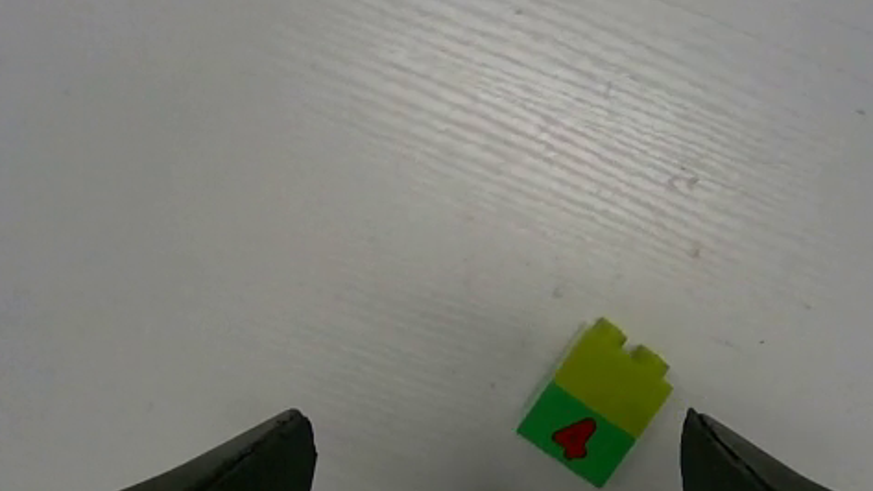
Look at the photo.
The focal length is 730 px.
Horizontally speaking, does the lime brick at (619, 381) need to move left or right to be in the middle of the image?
Left
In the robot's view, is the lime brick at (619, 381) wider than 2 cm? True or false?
True
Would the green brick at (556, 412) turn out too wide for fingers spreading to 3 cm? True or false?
False
